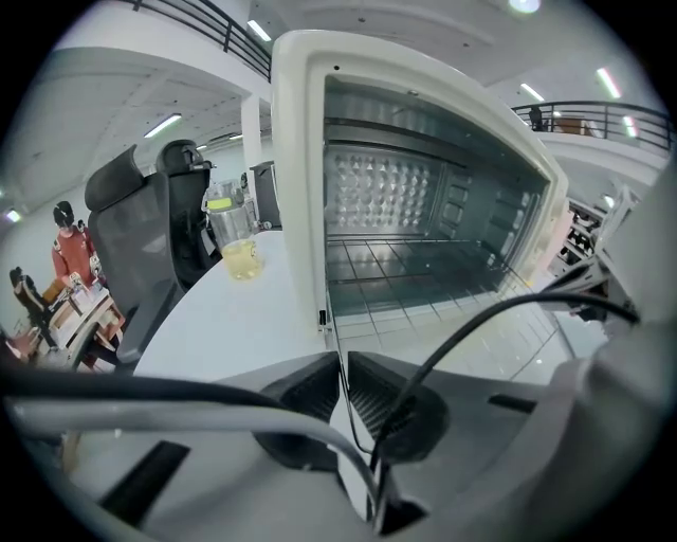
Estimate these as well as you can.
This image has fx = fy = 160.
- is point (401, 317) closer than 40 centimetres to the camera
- Yes.
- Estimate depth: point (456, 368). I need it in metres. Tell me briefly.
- Point (456, 368) appears at a camera distance of 0.150 metres.
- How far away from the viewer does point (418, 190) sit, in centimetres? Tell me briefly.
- Seen from the camera, point (418, 190) lies at a depth of 34.0 centimetres.
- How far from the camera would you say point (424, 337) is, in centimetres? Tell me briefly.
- From where the picture was taken, point (424, 337) is about 17.8 centimetres away.
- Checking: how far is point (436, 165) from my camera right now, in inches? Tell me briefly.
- From the lens, point (436, 165) is about 12.0 inches away.
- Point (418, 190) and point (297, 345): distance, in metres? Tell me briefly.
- In the real scene, point (418, 190) and point (297, 345) are separated by 0.409 metres, point to point.
